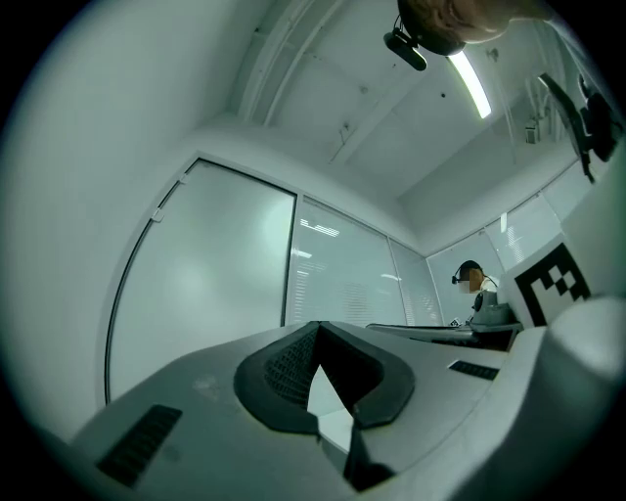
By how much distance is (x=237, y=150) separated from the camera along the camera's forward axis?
44.05 inches

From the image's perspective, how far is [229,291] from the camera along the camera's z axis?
27.37 inches

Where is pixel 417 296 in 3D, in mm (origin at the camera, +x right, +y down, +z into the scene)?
(1317, 616, 1664)

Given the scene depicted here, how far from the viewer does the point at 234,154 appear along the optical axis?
108.2cm

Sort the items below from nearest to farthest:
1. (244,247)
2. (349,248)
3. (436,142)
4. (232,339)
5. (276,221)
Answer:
1. (232,339)
2. (244,247)
3. (276,221)
4. (349,248)
5. (436,142)

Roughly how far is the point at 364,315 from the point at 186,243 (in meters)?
1.309

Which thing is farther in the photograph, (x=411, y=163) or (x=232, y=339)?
(x=411, y=163)

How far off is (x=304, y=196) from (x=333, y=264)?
673 millimetres

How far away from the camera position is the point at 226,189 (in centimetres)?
93.4

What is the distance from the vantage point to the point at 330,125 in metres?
1.757

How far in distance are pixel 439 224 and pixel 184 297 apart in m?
3.425

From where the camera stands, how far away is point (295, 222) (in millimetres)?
1111

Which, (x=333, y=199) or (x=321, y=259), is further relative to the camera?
(x=333, y=199)

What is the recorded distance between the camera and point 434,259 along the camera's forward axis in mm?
2255

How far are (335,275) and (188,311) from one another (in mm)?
957

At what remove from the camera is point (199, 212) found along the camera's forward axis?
764 mm

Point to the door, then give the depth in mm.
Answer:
(215, 284), 672 mm

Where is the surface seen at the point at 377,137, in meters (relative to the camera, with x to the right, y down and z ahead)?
(0.956, -1.758, 1.904)
